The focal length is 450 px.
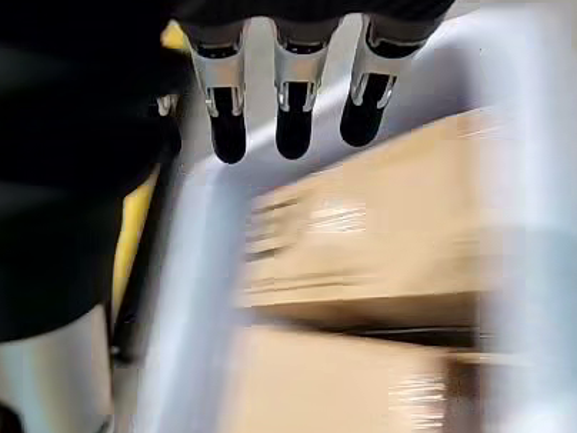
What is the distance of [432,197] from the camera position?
0.365 m

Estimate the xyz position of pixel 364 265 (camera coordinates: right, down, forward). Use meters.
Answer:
(0.068, 0.044, 0.404)

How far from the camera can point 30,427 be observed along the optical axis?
70 millimetres

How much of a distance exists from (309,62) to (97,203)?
103mm

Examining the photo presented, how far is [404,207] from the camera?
1.264ft

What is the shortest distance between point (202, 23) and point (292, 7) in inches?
1.03

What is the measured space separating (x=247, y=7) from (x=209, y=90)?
0.249ft

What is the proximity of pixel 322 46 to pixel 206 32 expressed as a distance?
0.037 meters

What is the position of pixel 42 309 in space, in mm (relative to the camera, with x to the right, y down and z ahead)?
(-34, 13, 61)

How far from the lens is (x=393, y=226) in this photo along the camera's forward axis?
1.280 ft

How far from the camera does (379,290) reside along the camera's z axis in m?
0.378

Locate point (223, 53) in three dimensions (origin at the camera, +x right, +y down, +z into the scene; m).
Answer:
(-0.019, -0.049, 0.136)

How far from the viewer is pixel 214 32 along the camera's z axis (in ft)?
0.399

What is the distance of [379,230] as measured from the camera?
40.2cm

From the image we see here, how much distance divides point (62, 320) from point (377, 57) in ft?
0.353

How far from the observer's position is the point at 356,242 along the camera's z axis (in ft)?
1.387

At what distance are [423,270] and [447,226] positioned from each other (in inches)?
1.50

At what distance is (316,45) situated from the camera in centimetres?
13.6
